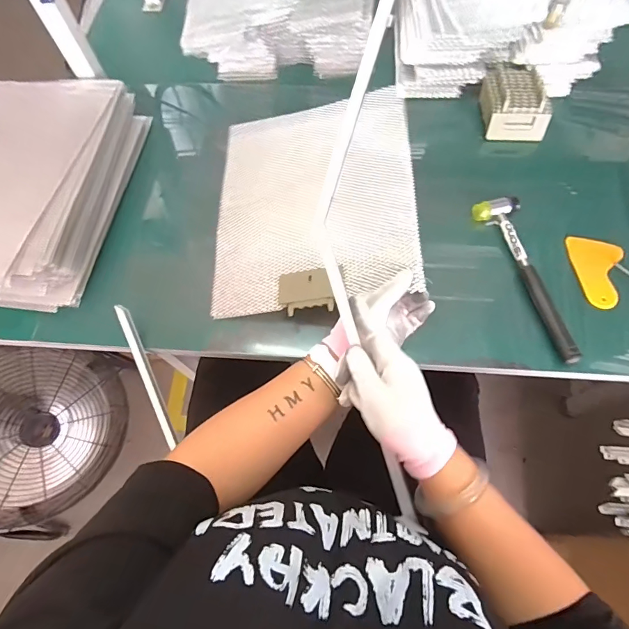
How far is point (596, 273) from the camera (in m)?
0.526
